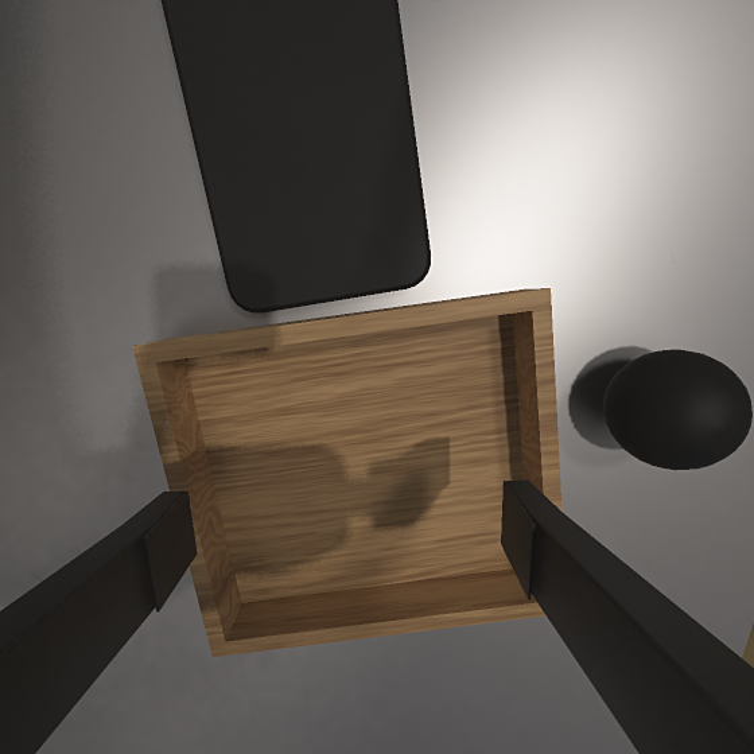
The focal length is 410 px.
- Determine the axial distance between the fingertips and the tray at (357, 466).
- 5.0 cm.
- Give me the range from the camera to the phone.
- Roughly 14.0 cm from the viewpoint.
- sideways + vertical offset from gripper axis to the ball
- Just 10.3 cm to the right and 2.8 cm up.
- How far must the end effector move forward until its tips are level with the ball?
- 1.5 cm along the approach axis.
